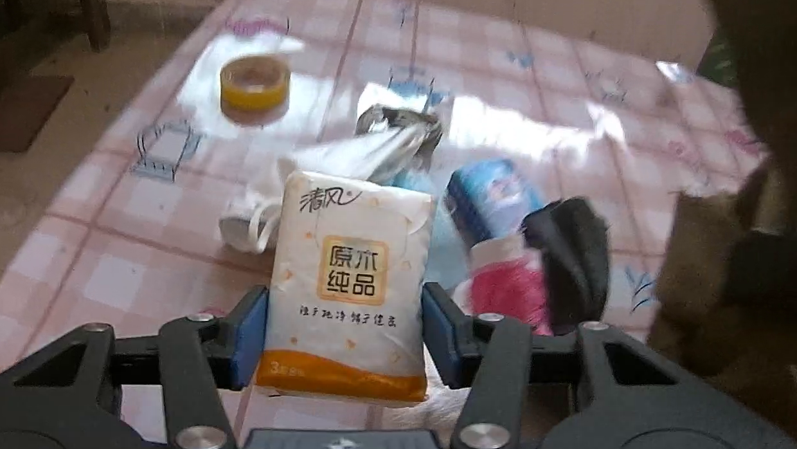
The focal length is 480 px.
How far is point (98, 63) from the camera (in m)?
1.15
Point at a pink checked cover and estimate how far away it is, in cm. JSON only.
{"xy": [127, 247], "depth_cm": 29.0}
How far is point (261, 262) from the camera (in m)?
0.30
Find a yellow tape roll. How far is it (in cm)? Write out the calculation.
Position in the image: (256, 82)
Endpoints: (220, 83), (288, 83)
Apparent size = 288 - 220 = 68 px
Physical size ~ 5.8 cm
Distance from the camera = focal length * physical size / apparent size = 480 * 5.8 / 68 = 40.9 cm
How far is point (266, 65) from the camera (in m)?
0.41
